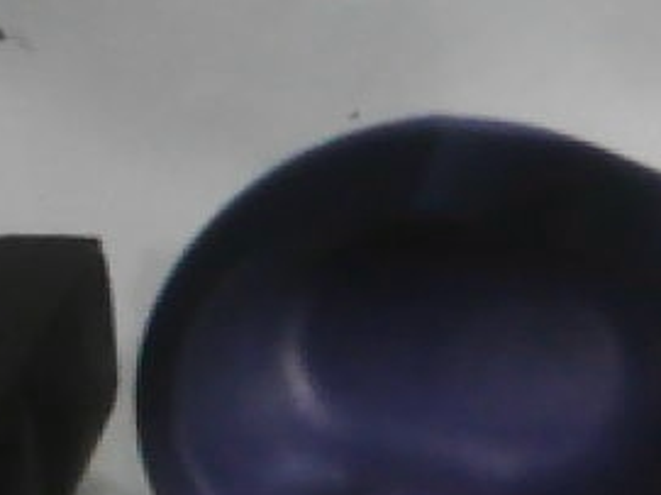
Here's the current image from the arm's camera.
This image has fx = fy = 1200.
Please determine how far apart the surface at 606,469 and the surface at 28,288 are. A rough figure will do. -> 0.06 metres
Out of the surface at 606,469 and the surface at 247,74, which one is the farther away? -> The surface at 247,74
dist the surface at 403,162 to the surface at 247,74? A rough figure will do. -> 0.06 metres
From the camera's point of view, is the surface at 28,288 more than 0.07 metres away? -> Yes
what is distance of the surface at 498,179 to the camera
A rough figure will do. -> 0.11 metres
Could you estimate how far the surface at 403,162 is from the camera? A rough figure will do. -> 0.10 metres
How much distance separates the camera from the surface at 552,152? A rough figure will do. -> 0.10 metres
